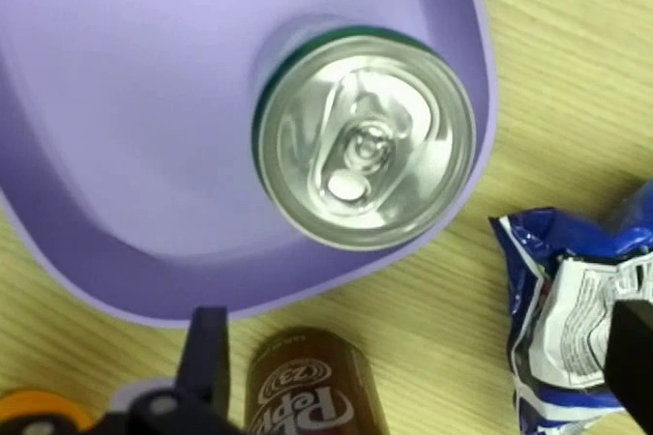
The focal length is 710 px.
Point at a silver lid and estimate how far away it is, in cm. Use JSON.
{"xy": [363, 126], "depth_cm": 17.0}
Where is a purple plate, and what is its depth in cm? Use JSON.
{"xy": [101, 16], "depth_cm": 26.2}
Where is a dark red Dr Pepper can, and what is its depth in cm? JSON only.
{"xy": [311, 398], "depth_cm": 24.8}
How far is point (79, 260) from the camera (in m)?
0.276
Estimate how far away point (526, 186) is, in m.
0.288
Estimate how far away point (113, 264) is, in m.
0.283
